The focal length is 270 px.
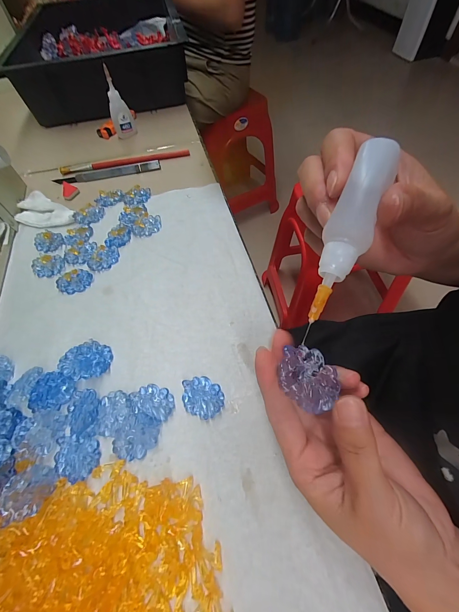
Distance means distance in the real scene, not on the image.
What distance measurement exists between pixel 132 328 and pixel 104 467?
11.8 centimetres

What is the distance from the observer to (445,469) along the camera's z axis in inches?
7.68

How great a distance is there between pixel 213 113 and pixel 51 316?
0.917 m

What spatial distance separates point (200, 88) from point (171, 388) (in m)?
1.009

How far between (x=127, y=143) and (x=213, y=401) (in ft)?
1.438

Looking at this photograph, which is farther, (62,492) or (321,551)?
(62,492)

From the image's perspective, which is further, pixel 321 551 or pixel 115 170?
pixel 115 170

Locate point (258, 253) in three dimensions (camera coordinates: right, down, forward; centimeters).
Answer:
(15.8, -28.9, 147.8)

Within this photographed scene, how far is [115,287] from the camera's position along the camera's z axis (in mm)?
291

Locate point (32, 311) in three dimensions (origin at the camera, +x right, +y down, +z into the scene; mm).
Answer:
(-205, 6, 280)

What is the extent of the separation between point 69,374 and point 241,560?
187 millimetres

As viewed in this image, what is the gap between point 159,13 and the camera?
610mm

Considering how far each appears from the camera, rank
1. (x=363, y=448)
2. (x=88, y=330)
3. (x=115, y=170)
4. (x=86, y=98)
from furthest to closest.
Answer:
(x=86, y=98), (x=115, y=170), (x=88, y=330), (x=363, y=448)

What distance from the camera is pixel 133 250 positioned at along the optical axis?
0.319m

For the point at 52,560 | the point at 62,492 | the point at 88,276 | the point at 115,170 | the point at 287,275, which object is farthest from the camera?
the point at 287,275

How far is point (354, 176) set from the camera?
0.125 metres

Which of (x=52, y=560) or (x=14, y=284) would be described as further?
(x=14, y=284)

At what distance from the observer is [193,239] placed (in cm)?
32.0

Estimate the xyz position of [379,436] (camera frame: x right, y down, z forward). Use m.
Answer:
(0.093, 0.081, 0.168)

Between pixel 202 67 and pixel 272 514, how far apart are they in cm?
108.5

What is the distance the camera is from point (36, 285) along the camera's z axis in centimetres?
29.9

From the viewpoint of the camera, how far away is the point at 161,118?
1.556 feet

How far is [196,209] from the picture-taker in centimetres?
34.7
